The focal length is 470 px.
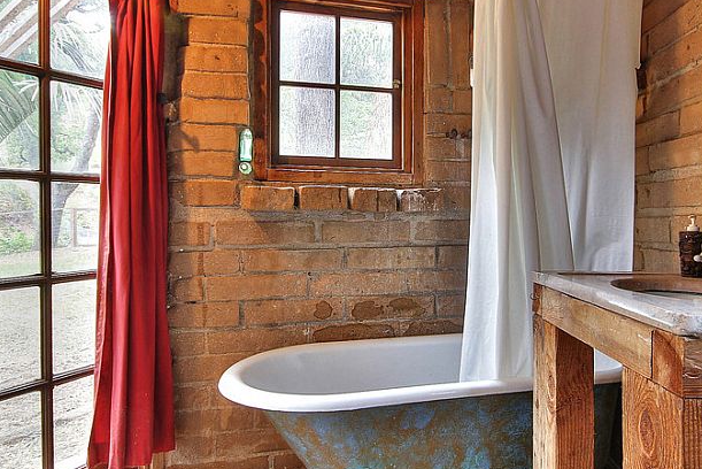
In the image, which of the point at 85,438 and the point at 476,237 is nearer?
the point at 476,237

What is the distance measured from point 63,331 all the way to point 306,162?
1000mm

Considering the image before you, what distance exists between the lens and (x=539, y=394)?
1.18m

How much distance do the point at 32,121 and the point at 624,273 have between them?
182 cm

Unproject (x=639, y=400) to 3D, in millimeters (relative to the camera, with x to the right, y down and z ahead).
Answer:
(479, 275, 750)

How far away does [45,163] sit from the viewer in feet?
5.18

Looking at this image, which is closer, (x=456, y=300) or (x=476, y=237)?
(x=476, y=237)

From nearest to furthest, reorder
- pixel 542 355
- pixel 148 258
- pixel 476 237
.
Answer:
pixel 542 355 < pixel 476 237 < pixel 148 258

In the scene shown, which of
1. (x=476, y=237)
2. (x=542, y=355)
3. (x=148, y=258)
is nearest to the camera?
(x=542, y=355)

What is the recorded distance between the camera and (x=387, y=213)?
1.89 metres

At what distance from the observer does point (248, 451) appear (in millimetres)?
1888

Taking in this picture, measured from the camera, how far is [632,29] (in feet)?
4.70

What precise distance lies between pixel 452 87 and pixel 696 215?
3.32 ft

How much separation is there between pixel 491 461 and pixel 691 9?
4.90 ft

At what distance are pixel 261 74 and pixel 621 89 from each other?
4.32 feet

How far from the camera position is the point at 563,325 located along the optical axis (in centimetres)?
103

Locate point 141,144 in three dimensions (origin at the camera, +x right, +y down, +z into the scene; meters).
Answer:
(-0.70, -0.31, 1.66)

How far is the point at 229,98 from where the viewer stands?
180 cm

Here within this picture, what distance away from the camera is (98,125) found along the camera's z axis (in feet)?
5.65

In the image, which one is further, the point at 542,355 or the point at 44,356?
the point at 44,356

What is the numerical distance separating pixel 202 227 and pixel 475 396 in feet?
3.73

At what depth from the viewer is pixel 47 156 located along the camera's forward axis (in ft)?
5.20

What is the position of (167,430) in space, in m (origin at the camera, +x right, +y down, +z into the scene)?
(-0.62, 0.67, 1.75)
